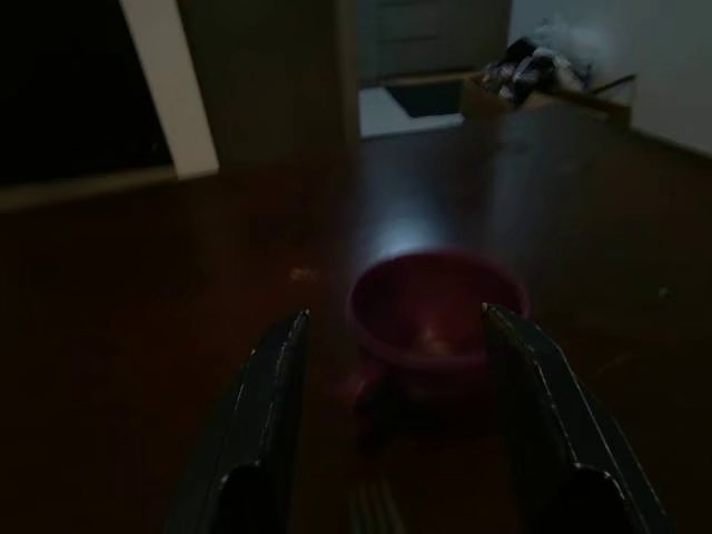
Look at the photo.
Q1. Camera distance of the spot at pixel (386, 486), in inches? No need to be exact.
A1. Depth: 9 in.

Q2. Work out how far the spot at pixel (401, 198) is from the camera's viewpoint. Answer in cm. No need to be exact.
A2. 49 cm from the camera.

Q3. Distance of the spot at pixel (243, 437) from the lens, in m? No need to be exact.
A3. That's 0.07 m.

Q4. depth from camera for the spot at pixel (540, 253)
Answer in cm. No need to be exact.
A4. 40 cm from the camera.

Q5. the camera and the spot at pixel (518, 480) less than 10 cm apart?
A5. Yes

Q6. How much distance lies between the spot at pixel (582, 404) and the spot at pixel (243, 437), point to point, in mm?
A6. 54 mm

